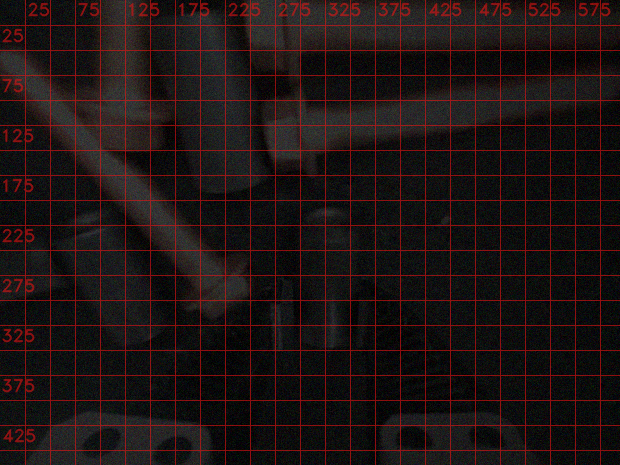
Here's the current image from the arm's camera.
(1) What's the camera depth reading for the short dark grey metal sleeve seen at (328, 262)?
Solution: 11.3 centimetres
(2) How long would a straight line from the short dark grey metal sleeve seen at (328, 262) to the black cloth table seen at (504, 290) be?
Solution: 5.9 centimetres
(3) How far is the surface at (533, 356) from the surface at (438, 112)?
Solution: 9.5 centimetres
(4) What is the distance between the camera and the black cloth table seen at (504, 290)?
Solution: 13.4 centimetres
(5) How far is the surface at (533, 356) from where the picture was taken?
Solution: 14.7 centimetres
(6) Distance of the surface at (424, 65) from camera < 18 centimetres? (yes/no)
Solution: yes
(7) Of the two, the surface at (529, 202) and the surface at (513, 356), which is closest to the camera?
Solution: the surface at (529, 202)
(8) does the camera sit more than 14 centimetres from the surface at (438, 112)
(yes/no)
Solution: no
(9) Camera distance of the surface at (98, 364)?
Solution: 15.8 centimetres
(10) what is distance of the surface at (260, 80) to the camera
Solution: 10.8 centimetres
